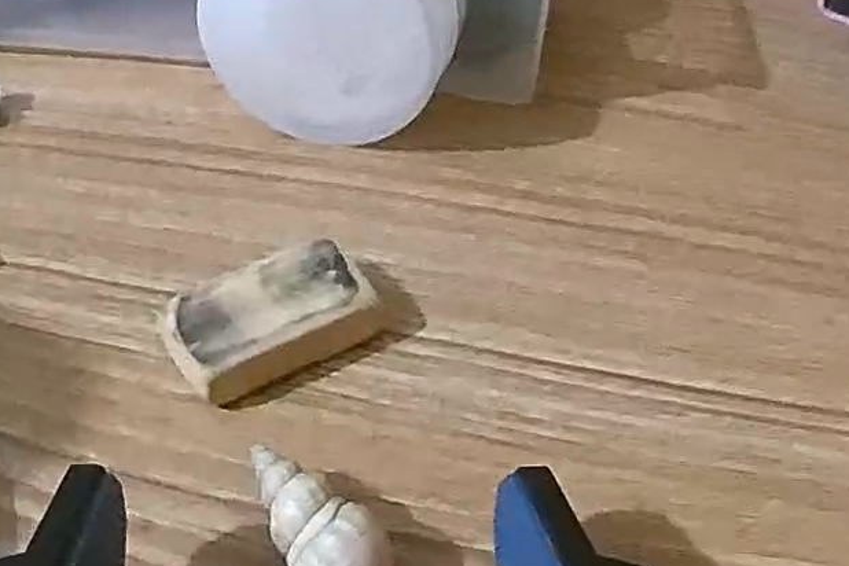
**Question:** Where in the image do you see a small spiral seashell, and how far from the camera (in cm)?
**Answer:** (x=335, y=559), 11.9 cm

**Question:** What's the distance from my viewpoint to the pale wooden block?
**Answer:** 16.2 cm

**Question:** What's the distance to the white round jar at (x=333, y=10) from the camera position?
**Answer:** 19.9 cm

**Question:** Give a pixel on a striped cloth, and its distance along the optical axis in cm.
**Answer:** not in frame

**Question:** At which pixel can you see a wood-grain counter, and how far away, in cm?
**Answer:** (x=800, y=298), 17.2 cm

